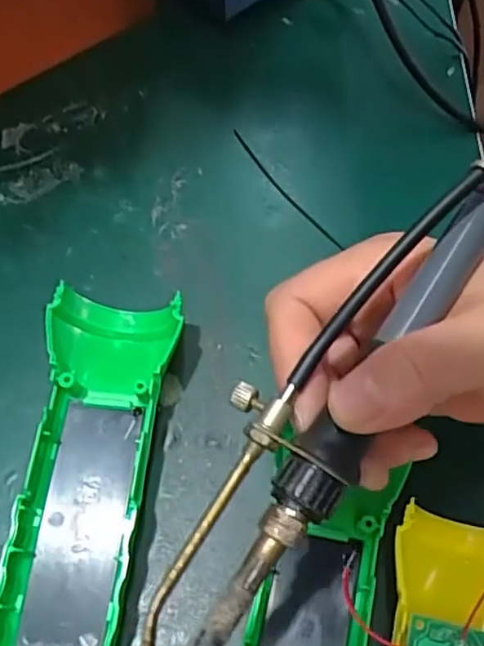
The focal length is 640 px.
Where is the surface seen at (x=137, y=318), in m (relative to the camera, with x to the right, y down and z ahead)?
(-0.045, -0.001, 0.284)

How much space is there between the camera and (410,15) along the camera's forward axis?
0.352 meters

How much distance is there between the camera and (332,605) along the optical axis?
0.220 meters

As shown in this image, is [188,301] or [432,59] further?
[432,59]

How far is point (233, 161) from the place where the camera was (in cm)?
33.5

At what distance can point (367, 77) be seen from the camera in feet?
1.203

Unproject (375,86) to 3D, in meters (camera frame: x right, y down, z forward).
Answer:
(0.075, -0.131, 0.365)

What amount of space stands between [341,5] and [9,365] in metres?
0.282

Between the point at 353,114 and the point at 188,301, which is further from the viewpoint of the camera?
the point at 353,114

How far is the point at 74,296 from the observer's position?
10.91 inches

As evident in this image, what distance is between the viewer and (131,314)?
0.933ft

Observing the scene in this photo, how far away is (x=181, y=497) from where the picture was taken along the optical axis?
252 millimetres

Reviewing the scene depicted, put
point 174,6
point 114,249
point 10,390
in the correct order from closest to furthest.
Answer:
point 10,390, point 114,249, point 174,6

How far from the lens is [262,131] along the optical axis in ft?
1.124

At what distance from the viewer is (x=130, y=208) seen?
323 mm

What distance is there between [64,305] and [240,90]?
6.63 inches

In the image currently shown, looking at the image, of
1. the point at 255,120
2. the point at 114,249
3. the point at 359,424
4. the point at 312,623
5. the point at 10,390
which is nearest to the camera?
the point at 359,424

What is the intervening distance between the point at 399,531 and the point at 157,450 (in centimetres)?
10.3

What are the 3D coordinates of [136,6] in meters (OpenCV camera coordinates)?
(-0.056, -0.171, 0.374)

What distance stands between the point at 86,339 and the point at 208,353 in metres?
0.051

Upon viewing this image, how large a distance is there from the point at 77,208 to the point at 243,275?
89 mm

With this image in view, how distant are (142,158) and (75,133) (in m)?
0.039

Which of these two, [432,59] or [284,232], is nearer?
[284,232]
